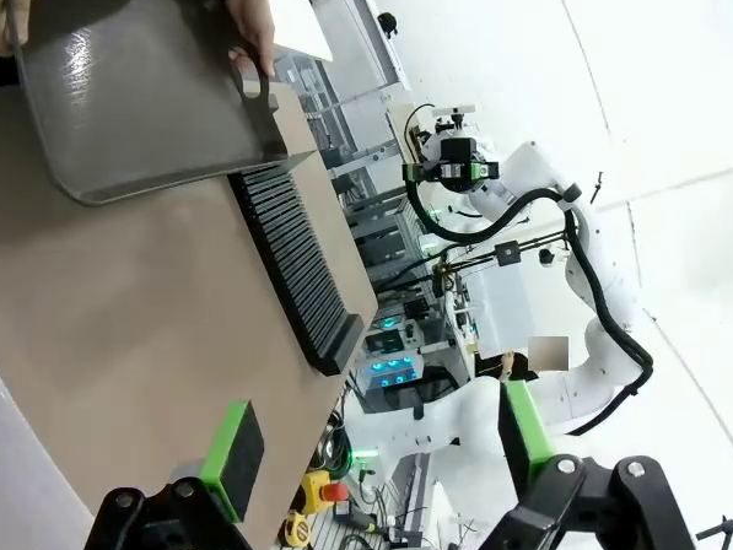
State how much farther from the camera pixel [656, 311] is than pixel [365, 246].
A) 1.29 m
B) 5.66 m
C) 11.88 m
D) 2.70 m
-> A)
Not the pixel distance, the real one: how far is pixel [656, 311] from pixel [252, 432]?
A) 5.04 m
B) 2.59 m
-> A)
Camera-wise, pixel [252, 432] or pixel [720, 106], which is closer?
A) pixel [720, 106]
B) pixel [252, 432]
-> B)
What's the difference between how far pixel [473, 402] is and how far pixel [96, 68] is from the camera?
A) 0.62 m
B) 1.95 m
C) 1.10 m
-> A)
